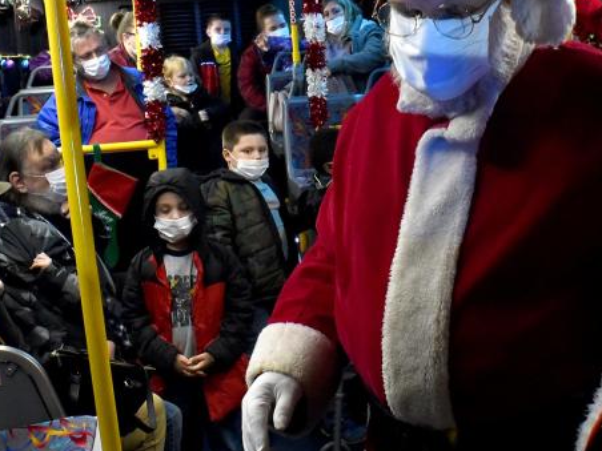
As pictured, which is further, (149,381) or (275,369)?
(149,381)

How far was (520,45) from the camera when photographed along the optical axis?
1.44m

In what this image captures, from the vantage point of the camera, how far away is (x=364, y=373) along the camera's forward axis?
1518 mm

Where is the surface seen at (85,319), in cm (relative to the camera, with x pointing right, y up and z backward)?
(-48, -21, -200)

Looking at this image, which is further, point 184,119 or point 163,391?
point 184,119

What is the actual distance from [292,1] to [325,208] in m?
5.68

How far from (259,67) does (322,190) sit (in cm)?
312

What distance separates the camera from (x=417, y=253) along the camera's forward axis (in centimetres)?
139

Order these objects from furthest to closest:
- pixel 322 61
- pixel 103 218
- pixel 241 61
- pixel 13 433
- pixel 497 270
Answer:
pixel 241 61, pixel 322 61, pixel 103 218, pixel 13 433, pixel 497 270

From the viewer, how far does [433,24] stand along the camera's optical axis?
1.42m

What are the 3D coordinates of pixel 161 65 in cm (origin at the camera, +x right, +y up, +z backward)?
(-75, 88, -460)

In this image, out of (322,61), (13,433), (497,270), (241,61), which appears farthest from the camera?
(241,61)

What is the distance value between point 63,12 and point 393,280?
3.40ft

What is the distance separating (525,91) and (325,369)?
0.68 meters

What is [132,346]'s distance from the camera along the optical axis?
3.18 m

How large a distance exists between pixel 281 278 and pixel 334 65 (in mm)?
2276

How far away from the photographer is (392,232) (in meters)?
1.48

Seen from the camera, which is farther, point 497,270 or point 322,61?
point 322,61

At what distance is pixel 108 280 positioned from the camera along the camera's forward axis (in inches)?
129

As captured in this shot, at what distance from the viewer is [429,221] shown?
1396mm

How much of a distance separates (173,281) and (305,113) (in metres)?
2.03

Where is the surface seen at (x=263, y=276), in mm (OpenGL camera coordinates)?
(-148, -208, -3517)

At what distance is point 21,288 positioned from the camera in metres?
3.12
